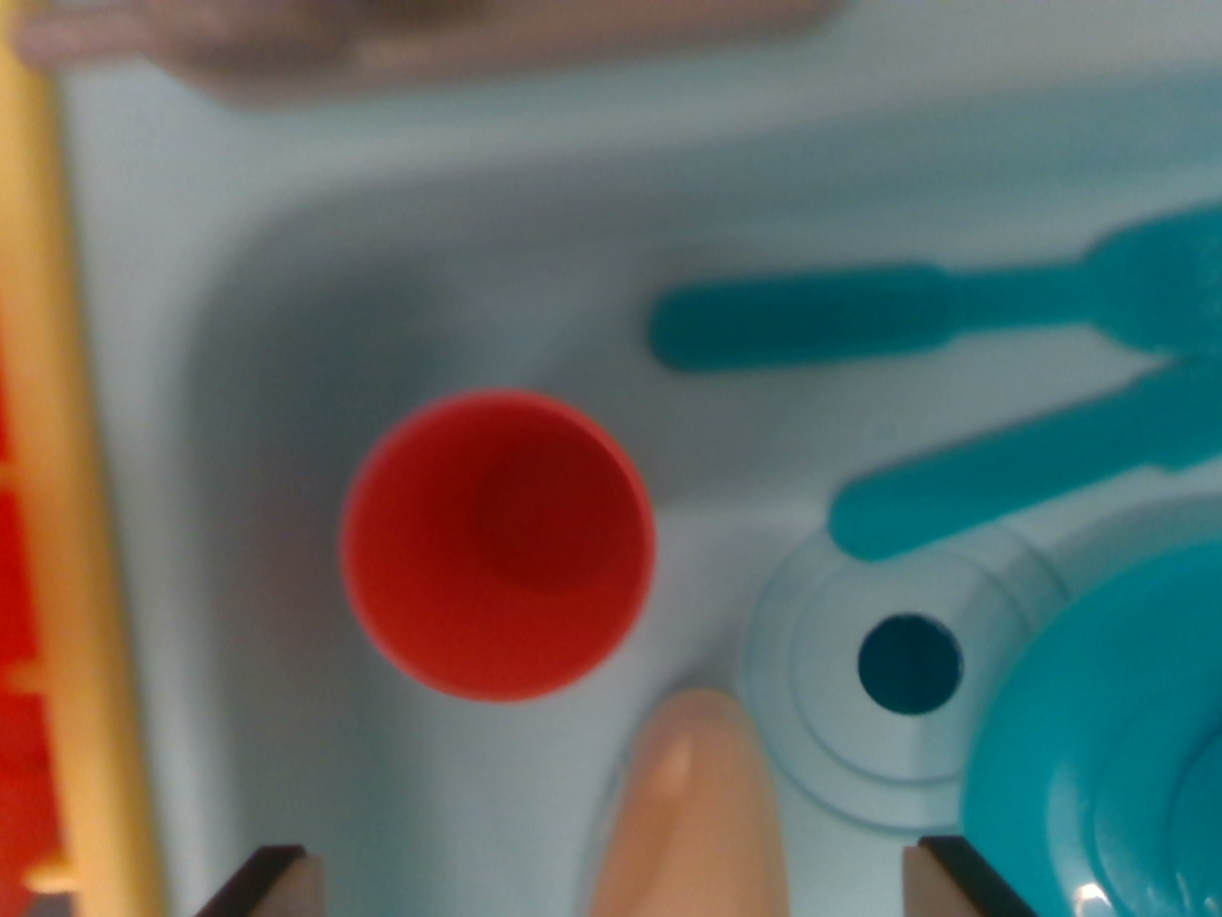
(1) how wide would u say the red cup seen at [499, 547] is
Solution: 4.1 cm
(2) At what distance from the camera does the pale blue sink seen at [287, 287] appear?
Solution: 16.3 cm
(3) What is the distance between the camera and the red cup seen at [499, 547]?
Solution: 20.3 cm
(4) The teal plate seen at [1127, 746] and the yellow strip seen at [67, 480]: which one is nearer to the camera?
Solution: The yellow strip
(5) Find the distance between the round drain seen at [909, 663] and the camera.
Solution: 20.5 cm
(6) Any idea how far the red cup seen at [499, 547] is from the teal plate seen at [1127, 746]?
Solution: 11.0 cm
